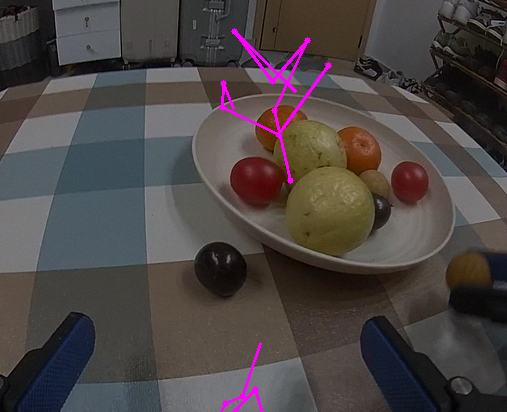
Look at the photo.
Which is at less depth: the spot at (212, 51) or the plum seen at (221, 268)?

plum seen at (221, 268)

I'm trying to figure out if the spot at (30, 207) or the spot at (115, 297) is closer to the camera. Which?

spot at (115, 297)

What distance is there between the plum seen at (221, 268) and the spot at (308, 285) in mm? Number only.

60

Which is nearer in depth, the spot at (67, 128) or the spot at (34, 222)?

spot at (34, 222)

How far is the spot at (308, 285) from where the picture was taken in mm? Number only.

193

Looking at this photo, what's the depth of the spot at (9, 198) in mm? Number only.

203

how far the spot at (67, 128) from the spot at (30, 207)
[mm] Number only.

122

